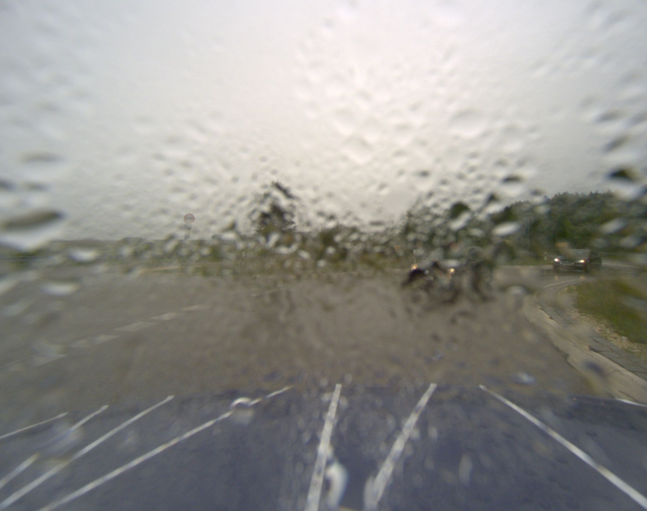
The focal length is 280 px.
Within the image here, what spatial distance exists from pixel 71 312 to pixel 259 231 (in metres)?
13.2

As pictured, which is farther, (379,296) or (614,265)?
(614,265)

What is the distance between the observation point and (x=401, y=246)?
23744mm

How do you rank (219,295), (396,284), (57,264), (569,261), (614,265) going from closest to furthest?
(219,295) → (396,284) → (569,261) → (57,264) → (614,265)

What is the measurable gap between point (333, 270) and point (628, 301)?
11336 millimetres

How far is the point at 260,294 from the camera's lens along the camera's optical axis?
370 inches

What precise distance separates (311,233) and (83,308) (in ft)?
57.9

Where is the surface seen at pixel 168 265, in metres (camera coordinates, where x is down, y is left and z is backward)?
(0.76, 12.06, -22.82)

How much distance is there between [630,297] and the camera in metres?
5.86

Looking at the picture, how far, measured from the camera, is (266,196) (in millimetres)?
19689

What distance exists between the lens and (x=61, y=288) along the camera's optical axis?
37.7 ft

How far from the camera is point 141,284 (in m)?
12.6

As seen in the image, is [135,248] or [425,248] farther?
[135,248]

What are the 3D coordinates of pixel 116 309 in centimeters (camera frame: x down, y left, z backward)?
(137, 528, -760)

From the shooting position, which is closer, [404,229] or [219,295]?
[219,295]

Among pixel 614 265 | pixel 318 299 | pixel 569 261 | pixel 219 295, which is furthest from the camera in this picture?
pixel 614 265

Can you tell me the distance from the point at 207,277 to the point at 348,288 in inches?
313

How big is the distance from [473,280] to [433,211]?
1657 cm

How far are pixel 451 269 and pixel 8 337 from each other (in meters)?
10.7

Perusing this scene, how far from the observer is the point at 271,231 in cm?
2047

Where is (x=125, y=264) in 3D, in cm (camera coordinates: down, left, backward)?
(63, 1549, -2316)

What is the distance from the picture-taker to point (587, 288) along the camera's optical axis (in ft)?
26.1

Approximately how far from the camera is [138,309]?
763 cm
